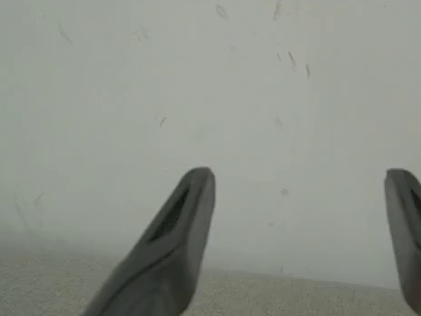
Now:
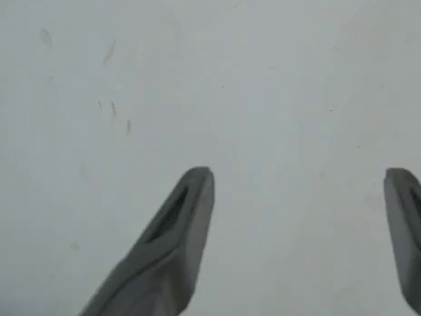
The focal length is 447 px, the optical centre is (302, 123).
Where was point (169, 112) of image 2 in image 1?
[340, 47]
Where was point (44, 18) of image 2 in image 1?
out of view
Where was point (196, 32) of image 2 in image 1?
out of view
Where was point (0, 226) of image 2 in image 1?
[218, 191]
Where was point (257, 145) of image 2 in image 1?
out of view
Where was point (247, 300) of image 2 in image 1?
out of view
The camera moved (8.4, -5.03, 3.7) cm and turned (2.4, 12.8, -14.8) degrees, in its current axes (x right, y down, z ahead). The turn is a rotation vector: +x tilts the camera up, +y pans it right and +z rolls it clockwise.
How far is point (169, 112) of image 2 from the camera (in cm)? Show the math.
In image 1: (340, 47)
Lens distortion: small
With the camera's turn undone = (340, 47) rotated by (-2.4, -12.8, 14.8) degrees = (257, 65)
Shift in x = 257 - 169 = 88 px
Pixels from centre = 257 - 302 = -45 px
Depth = (focal length * move right - pixels from centre * move ahead) / shift = (447 * 8.4 - (-45) * 3.7) / 88 = (3754.8 - (-166.5)) / 88 = 3921.3 / 88 = 44.6 cm
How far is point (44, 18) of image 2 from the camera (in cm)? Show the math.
In image 1: out of view, so can't triangulate
Depth ~ 42.3 cm
